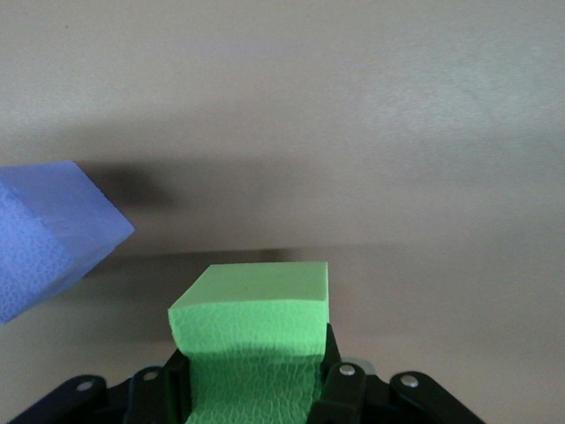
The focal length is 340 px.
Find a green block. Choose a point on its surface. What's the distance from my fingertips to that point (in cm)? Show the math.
Where the fingertips would meet: at (262, 337), depth ≈ 16.4 cm
Green block: at (248, 324), depth ≈ 12.2 cm
Forward = object depth - fingertip depth = 12.2 - 16.4 = -4.2 cm
Right of the fingertips ≈ -0.2 cm
Down from the fingertips ≈ -2.0 cm
Straight-line distance = √(forward² + right² + down²) = √((-4.2)² + (-0.2)² + (-2.0)²) = 4.7 cm
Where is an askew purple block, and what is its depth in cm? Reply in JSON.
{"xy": [62, 227], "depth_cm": 17.3}
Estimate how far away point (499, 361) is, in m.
0.23
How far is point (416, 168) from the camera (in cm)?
20.5
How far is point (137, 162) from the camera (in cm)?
21.6
